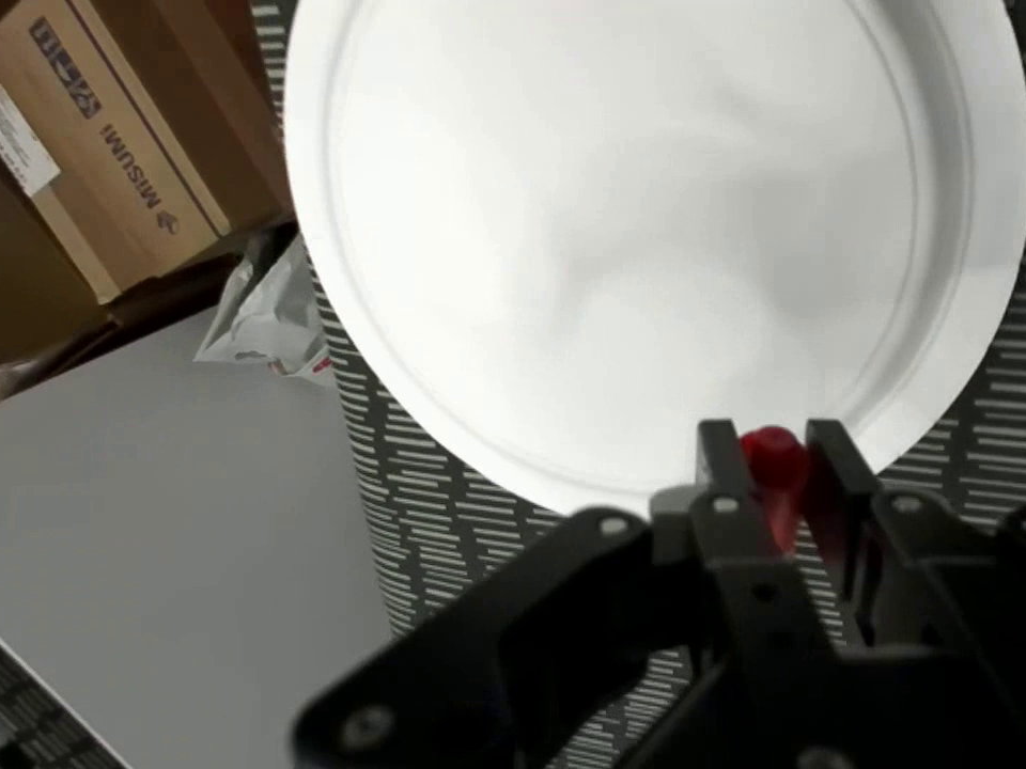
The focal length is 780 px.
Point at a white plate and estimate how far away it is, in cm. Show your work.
Position in the image: (665, 204)
Edges: (312, 256), (1019, 256)
Size in the image = 1019 − 312 = 707 px
Actual size ≈ 25.8 cm
Depth = focal length × actual size / size in the image = 780 × 25.8 / 707 = 28.5 cm
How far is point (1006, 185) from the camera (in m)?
0.23
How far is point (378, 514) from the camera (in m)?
0.38
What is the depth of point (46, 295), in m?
0.80
